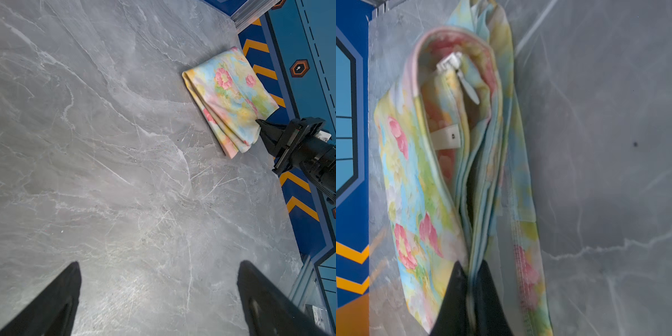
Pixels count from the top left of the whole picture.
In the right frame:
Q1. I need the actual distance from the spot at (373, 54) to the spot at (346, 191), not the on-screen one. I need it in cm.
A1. 24.5

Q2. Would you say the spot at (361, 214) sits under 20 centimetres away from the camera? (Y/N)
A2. N.

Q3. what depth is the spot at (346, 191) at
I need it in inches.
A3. 12.7

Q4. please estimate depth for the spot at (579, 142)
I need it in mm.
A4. 106

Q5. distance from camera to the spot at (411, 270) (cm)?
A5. 14.6

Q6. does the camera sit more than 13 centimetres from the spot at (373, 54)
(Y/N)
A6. Y.

